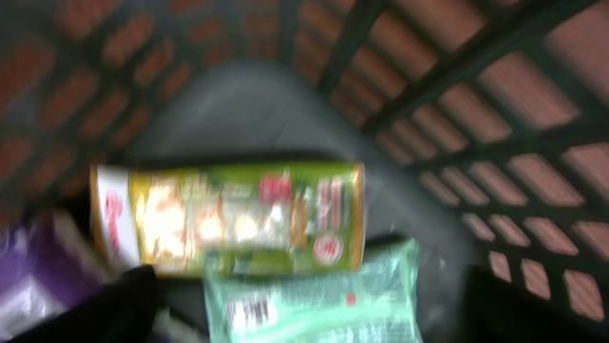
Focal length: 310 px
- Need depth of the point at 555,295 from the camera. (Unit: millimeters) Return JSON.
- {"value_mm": 146}
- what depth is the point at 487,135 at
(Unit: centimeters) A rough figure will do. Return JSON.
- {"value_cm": 12}
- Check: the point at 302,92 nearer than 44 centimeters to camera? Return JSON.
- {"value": true}
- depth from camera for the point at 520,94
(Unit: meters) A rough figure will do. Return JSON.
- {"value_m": 0.09}
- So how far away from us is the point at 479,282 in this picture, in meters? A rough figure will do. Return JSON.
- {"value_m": 0.08}
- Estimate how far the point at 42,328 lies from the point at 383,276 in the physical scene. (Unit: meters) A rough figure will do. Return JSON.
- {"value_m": 0.17}
